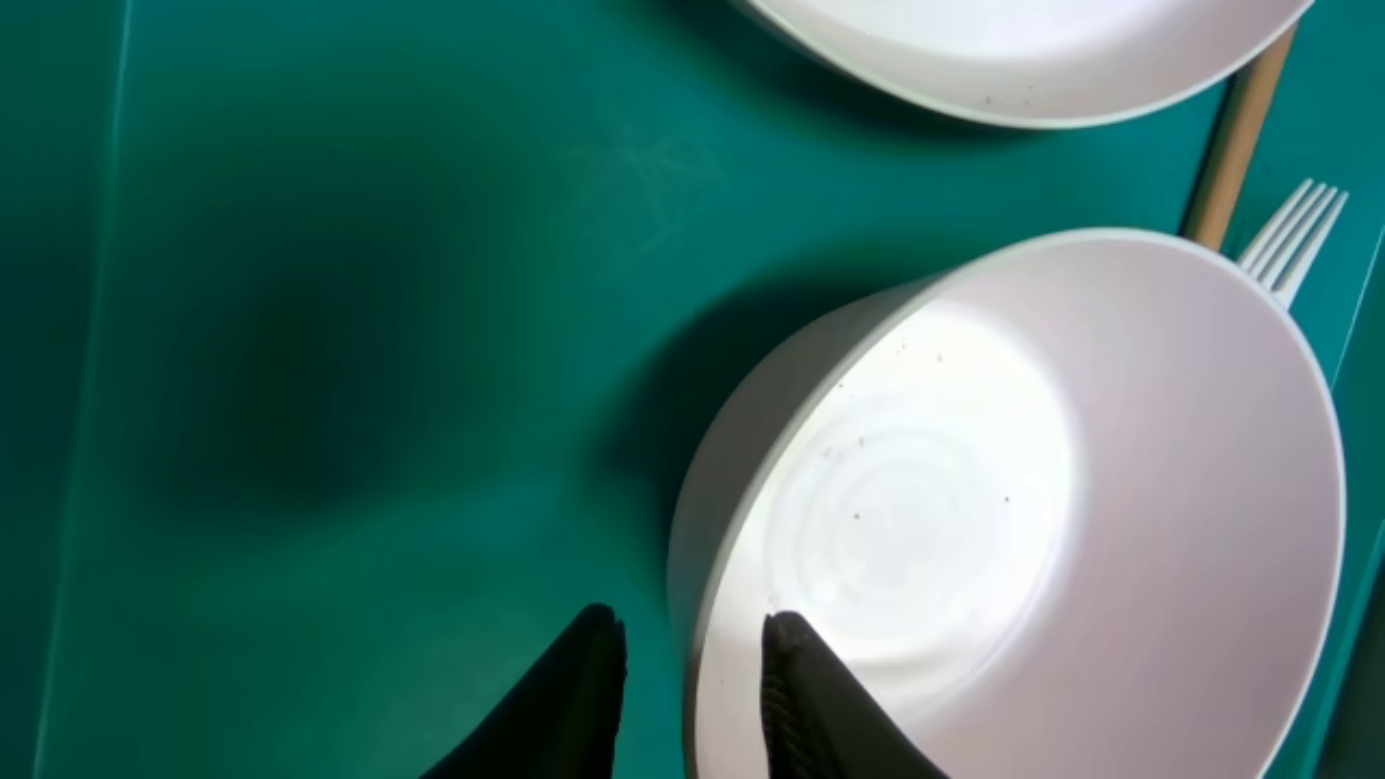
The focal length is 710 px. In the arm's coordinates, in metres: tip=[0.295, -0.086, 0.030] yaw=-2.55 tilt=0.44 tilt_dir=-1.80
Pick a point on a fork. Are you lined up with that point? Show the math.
Fork: pixel (1277, 258)
Where the gripper would land: (625, 544)
Gap right in the image ~ 0.154 m
Gap up in the image ~ 0.055 m
Image right, in the arm's axes = (cos(yaw), sin(yaw)) = (cos(-2.55), sin(-2.55)) = (-0.830, -0.558)
Image up, in the arm's axes = (-sin(yaw), cos(yaw)) = (0.558, -0.830)
Move = gap right * image right + gap up * image up = 0.154 * (-0.830, -0.558) + 0.055 * (0.558, -0.830) = (-0.097, -0.132) m
New position = tip + move = (0.295, -0.086) + (-0.097, -0.132) = (0.198, -0.218) m
Distance to move = sqrt((-0.097)**2 + (-0.132)**2) = 0.164 m
Lined up (within 0.02 m)? 0.164 >= 0.02, so no
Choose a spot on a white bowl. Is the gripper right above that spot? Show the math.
White bowl: pixel (1018, 468)
Where the gripper would land: (625, 544)
Gap right in the image ~ 0.085 m
Gap up in the image ~ 0.009 m
Image right, in the arm's axes = (cos(yaw), sin(yaw)) = (cos(-2.55), sin(-2.55)) = (-0.830, -0.558)
Image up, in the arm's axes = (-sin(yaw), cos(yaw)) = (0.558, -0.830)
Move = gap right * image right + gap up * image up = 0.085 * (-0.830, -0.558) + 0.009 * (0.558, -0.830) = (-0.066, -0.055) m
New position = tip + move = (0.295, -0.086) + (-0.066, -0.055) = (0.229, -0.141) m
Distance to move = sqrt((-0.066)**2 + (-0.055)**2) = 0.086 m
Lined up (within 0.02 m)? 0.086 >= 0.02, so no
